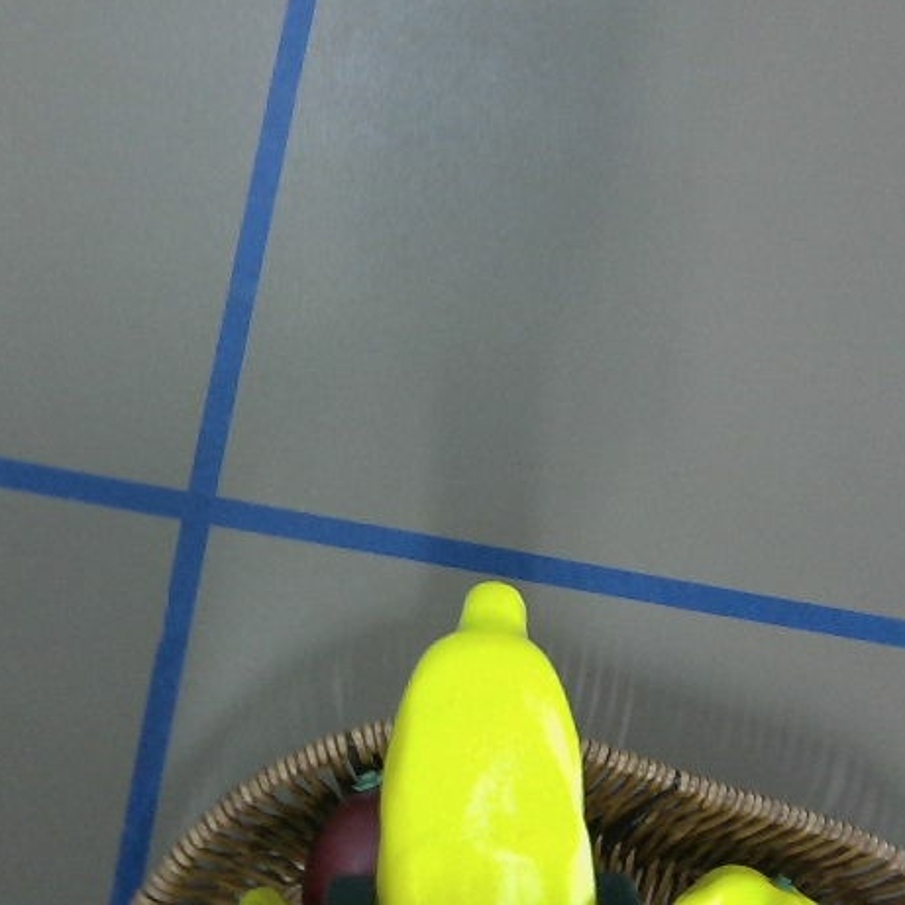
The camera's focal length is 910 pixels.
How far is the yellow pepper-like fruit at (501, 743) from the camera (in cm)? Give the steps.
True span ≈ 3.3 cm
Endpoints: (391, 743), (578, 743)
Span in pixels = 578 - 391 = 187 px
Distance from the camera = focal length × true span / span in pixels = 910 × 3.3 / 187 = 16.1 cm
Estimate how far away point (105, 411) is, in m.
0.320
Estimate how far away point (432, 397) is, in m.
0.330
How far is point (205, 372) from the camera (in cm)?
32.4
